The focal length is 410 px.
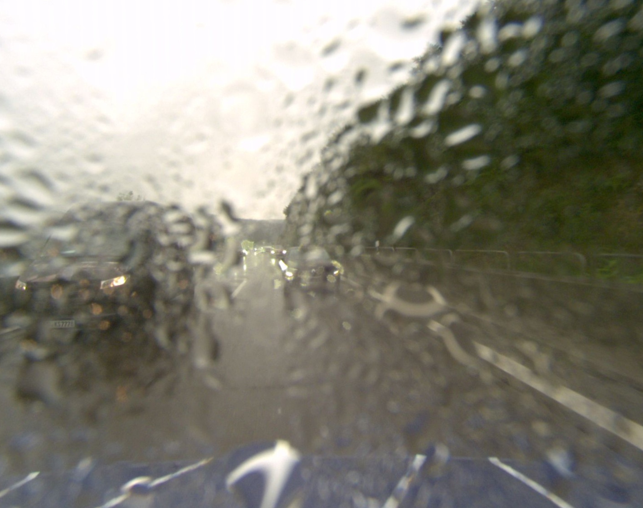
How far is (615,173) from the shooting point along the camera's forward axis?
959 inches

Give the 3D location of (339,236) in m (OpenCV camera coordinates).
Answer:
(1.70, -1.81, 43.72)

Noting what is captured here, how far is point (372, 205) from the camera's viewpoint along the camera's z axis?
1671 inches

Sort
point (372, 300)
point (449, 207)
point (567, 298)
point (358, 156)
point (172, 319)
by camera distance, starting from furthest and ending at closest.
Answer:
1. point (358, 156)
2. point (449, 207)
3. point (372, 300)
4. point (172, 319)
5. point (567, 298)

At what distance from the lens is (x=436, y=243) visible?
33353 mm

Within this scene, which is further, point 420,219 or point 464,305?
point 420,219

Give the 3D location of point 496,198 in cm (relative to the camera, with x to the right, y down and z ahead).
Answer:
(1215, -390, 3051)

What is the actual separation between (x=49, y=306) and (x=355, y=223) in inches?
1535

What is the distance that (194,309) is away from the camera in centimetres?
1021

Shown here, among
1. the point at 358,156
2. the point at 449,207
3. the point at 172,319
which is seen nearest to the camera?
the point at 172,319

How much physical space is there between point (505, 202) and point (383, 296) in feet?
72.0

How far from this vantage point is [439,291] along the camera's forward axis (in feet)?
35.5

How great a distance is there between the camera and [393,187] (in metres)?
40.2

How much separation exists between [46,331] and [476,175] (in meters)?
30.6

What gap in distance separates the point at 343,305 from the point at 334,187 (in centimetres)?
5568

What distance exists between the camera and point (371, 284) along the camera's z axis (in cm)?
1529

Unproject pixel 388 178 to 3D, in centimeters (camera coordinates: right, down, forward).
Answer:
(683, -801, 4448)

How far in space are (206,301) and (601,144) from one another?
26856 mm

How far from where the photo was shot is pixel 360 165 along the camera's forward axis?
50610mm

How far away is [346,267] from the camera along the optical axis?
23.2 m

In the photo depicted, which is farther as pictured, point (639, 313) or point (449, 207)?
point (449, 207)

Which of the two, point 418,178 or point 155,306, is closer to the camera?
point 155,306

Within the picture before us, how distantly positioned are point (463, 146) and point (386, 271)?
23555 mm
